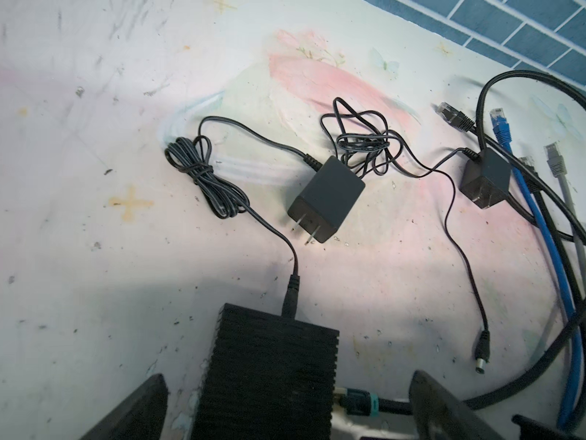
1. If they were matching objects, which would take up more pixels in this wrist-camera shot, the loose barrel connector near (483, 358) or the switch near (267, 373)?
the switch
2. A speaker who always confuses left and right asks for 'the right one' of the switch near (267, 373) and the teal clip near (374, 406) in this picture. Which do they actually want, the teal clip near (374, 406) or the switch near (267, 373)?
the switch
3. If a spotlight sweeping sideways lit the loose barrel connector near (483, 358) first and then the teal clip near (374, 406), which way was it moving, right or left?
left
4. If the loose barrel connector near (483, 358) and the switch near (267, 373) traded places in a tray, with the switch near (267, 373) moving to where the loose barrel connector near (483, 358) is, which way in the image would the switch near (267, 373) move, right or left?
right
